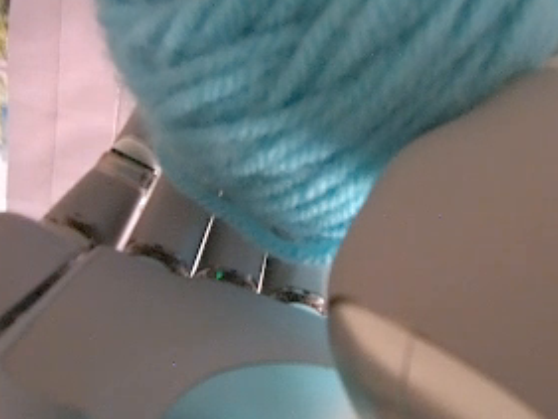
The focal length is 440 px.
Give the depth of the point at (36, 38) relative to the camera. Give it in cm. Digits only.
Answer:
39.3
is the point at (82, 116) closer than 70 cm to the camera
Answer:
yes
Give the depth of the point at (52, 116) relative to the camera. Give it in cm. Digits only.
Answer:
42.1
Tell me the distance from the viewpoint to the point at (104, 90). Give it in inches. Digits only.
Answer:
16.2
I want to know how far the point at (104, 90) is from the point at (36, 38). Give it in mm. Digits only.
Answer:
71
